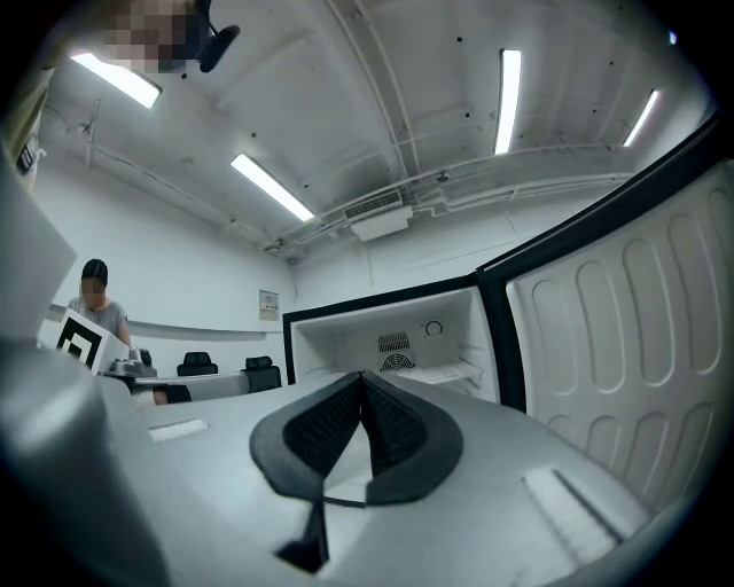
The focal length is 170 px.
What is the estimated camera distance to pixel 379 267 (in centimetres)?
310.3

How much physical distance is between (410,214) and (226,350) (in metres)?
3.56

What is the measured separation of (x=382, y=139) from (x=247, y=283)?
3110 millimetres

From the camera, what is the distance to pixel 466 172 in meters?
2.21

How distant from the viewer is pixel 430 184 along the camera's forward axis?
243.8cm

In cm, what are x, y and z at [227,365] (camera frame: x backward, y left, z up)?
(-209.5, 210.4, -113.5)

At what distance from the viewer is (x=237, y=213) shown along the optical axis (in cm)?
239.5

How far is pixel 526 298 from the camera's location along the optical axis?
181 mm

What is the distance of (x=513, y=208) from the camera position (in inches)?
92.25

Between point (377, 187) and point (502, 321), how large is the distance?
3013 mm

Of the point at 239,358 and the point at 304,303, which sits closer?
the point at 239,358

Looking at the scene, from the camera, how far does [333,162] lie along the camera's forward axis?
2.09 meters

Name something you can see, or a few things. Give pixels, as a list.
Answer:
- shelf (447, 373)

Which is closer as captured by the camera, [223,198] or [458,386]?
[458,386]

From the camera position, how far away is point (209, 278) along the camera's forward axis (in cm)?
210.2

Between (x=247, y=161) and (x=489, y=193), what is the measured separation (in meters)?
3.09

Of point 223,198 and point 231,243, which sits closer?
point 223,198

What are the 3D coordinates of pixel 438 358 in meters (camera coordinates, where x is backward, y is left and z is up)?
(-0.444, -0.201, -0.189)
